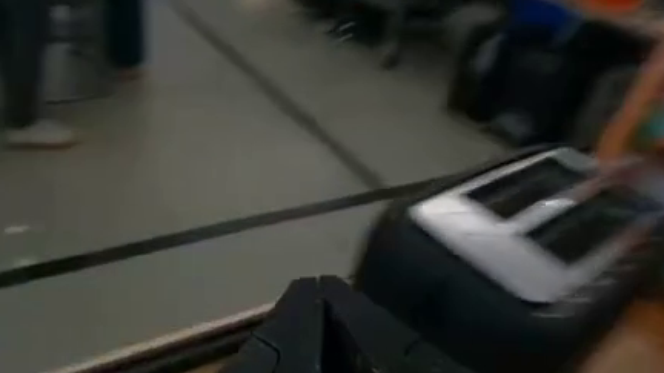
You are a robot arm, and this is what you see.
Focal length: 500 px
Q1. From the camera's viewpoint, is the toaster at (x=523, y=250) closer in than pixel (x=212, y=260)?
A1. Yes.

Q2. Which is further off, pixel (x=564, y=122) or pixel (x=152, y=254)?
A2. pixel (x=564, y=122)

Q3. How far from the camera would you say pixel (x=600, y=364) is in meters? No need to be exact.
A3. 0.5

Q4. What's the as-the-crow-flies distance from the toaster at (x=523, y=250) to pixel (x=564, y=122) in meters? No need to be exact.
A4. 3.1

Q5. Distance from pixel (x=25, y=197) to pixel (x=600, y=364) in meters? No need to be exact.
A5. 1.9

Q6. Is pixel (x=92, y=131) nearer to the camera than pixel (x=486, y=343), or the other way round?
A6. pixel (x=486, y=343)

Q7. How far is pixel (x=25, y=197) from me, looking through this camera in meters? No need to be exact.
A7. 1.7

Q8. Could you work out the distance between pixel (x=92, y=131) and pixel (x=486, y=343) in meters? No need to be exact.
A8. 2.3

